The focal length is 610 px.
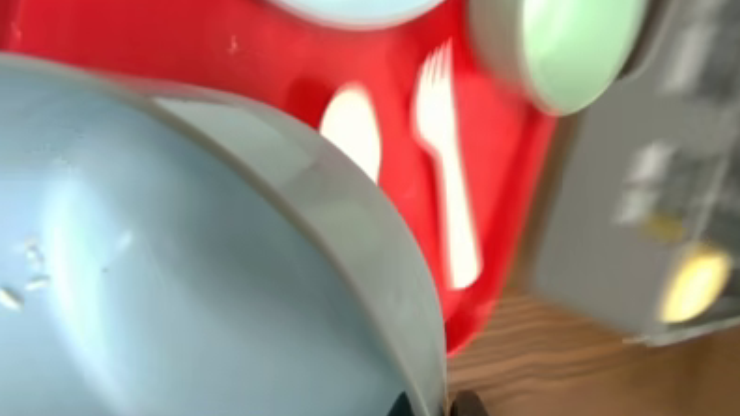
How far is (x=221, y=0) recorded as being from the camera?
225 mm

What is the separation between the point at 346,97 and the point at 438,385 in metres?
0.185

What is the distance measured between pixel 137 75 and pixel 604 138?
31.7 cm

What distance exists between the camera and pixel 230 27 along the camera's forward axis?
0.230m

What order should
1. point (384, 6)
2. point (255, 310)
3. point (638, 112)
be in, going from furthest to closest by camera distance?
point (638, 112) > point (384, 6) > point (255, 310)

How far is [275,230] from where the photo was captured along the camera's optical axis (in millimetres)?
133

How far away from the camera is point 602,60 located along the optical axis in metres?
0.342

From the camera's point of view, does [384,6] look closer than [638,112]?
Yes

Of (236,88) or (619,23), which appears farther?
(619,23)

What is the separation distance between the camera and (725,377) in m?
0.873

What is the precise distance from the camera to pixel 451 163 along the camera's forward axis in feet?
1.068

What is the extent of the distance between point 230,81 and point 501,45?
134 millimetres

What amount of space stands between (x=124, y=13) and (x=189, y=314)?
0.370 feet

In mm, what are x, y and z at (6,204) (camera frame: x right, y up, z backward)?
(-73, 1, -132)

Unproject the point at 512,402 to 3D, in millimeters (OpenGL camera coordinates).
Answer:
(118, -160, -488)

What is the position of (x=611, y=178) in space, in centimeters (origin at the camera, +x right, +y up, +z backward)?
(17.0, 2.1, -41.0)

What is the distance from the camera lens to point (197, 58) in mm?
226

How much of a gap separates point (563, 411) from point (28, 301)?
532 millimetres

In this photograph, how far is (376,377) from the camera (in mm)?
134

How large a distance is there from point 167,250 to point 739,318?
1.958ft

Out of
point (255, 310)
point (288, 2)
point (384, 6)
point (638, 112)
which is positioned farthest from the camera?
point (638, 112)

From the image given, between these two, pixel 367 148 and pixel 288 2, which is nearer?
pixel 288 2

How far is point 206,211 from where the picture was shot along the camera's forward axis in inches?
5.41
